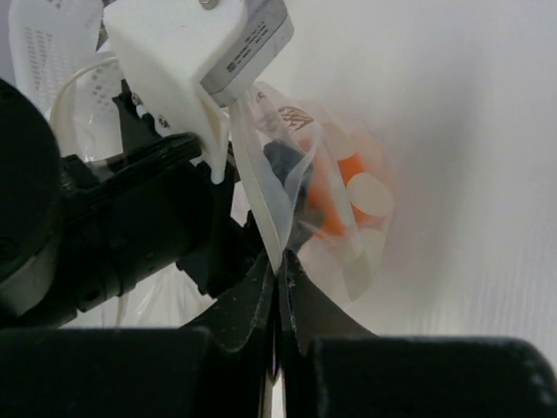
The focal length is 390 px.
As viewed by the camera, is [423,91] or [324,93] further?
[324,93]

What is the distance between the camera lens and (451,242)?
27.8cm

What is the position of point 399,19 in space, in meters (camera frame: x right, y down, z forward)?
(0.105, -0.165, 0.332)

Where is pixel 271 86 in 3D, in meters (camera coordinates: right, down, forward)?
(-0.008, -0.125, 0.396)

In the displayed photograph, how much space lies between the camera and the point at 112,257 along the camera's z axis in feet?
0.51

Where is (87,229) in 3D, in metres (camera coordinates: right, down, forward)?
(-0.073, 0.008, 0.149)

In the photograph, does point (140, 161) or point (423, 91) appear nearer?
point (140, 161)

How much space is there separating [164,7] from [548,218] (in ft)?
0.84

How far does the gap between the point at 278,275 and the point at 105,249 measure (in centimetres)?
7.7

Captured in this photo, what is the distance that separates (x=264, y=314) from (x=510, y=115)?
26.5cm

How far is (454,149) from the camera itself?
288 millimetres

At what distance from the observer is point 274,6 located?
0.13m

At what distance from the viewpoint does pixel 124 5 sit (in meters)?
0.13

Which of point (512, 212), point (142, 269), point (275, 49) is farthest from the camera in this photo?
point (512, 212)

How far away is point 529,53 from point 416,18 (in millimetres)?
96

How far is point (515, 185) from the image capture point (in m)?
0.26

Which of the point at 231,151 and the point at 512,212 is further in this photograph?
the point at 512,212

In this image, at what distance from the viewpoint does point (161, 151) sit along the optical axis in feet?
0.53

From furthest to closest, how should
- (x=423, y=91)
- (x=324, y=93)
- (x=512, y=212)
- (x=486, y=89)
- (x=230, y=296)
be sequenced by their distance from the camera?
1. (x=324, y=93)
2. (x=423, y=91)
3. (x=486, y=89)
4. (x=512, y=212)
5. (x=230, y=296)

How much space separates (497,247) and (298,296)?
217 mm

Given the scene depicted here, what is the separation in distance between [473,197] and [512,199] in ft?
0.08

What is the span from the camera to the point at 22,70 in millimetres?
486

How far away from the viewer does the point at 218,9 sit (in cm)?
12.3
